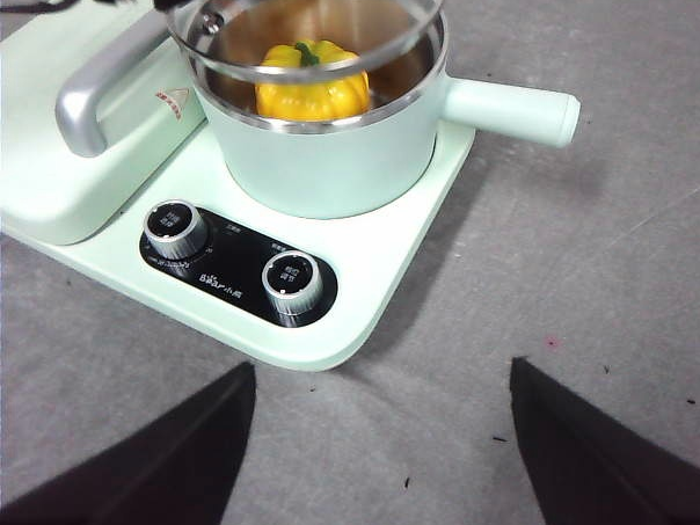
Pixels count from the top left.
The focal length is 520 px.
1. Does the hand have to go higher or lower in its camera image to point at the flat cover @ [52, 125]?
up
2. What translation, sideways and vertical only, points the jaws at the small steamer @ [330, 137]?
left by 27 millimetres, up by 28 millimetres
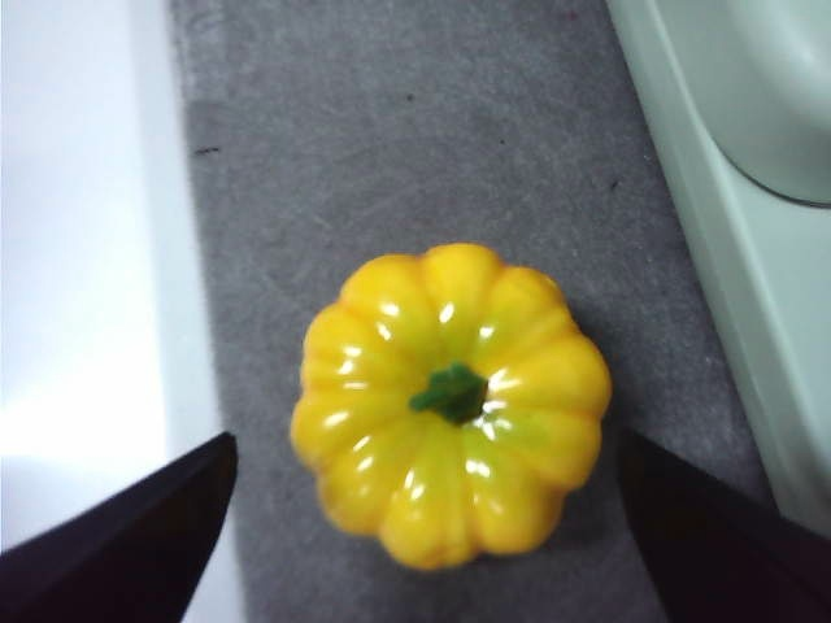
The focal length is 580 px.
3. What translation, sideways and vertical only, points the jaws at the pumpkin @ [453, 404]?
right by 5 millimetres, up by 6 millimetres
